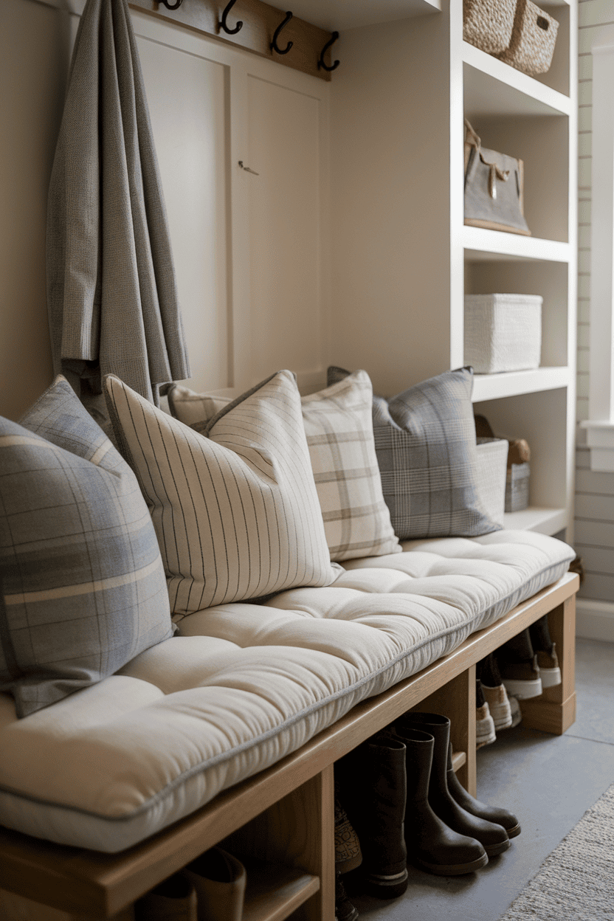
**Question:** Say which is physically larger, the black rubber boot located at x=376, y=814 or the cream striped pillow located at x=228, y=494.
**Answer:** cream striped pillow

**Question:** Tell me the distance from the camera to the leather handbag located at x=492, y=188. Measure in cm.
**Answer:** 388

**Question:** how long is the leather handbag located at x=492, y=188
Measure in cm.
**Answer:** 35

**Question:** I need the length of the brown rubber boot located at x=428, y=824. Measure in cm.
**Answer:** 32

**Question:** Can you estimate how wide the black rubber boot located at x=376, y=814 actually is? Measure in cm.
**Answer:** 11

